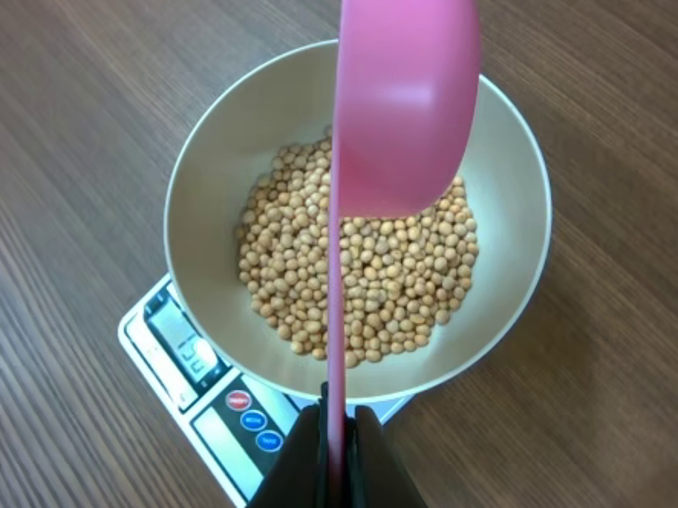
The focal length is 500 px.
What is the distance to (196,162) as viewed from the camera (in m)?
0.236

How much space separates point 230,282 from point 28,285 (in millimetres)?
180

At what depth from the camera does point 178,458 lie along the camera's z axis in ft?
0.961

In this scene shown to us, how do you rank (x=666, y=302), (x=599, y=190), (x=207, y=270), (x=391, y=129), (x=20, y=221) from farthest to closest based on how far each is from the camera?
(x=20, y=221)
(x=599, y=190)
(x=666, y=302)
(x=207, y=270)
(x=391, y=129)

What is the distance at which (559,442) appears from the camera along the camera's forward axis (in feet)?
0.880

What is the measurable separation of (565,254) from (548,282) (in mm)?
20

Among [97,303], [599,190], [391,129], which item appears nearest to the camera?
[391,129]

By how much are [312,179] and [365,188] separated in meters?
0.150

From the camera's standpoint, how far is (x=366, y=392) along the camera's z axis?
198 millimetres

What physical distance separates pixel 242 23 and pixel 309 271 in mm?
231

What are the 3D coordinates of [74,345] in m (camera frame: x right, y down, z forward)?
(-0.172, 0.059, 0.322)

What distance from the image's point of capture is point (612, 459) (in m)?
0.263

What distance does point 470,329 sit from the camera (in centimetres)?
22.7

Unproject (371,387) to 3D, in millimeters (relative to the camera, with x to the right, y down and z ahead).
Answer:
(13, 55, 206)

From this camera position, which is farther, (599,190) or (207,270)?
(599,190)

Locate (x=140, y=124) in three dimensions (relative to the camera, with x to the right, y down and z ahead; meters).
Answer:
(-0.146, -0.095, 0.363)

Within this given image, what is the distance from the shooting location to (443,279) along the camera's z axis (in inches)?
9.97

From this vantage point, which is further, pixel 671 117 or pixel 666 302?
pixel 671 117

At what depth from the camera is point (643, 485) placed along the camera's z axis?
0.257 meters

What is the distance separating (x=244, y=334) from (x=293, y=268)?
0.044 m

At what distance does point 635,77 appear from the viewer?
0.322 metres

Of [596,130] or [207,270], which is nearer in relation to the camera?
[207,270]

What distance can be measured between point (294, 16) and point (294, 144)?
0.151 metres
